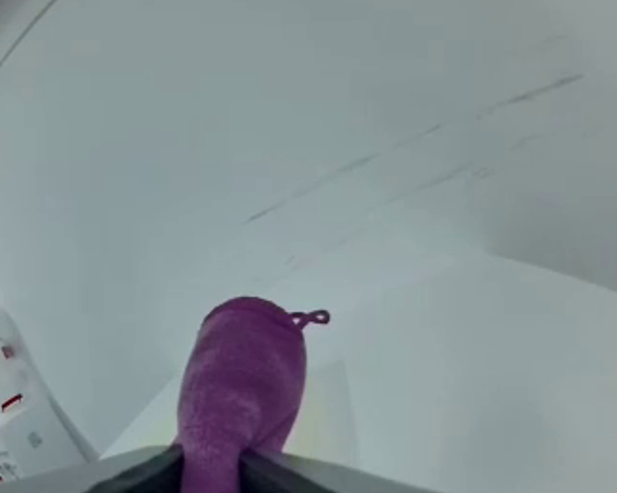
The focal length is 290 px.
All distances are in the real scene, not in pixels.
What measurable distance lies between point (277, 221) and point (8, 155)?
1086 millimetres

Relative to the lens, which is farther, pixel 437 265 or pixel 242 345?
pixel 437 265

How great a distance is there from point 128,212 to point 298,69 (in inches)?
23.90

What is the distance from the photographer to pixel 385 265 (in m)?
0.75

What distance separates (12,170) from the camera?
724 mm

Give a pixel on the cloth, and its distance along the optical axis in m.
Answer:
(229,453), 0.082 m

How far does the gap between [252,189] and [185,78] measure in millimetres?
375

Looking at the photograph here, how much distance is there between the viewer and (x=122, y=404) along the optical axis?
0.76 metres

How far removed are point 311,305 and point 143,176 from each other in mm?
591

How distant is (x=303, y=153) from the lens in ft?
2.41

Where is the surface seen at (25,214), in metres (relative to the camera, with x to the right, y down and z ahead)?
(-1.005, -0.181, 0.735)

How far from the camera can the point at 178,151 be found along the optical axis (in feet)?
2.40

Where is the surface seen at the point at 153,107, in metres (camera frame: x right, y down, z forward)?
(-0.407, -0.421, 0.726)

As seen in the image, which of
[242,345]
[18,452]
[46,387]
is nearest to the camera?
[242,345]

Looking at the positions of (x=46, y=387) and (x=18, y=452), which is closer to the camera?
(x=18, y=452)

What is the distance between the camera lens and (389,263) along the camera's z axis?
0.75m

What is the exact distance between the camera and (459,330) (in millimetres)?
465

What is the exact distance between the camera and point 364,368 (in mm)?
460
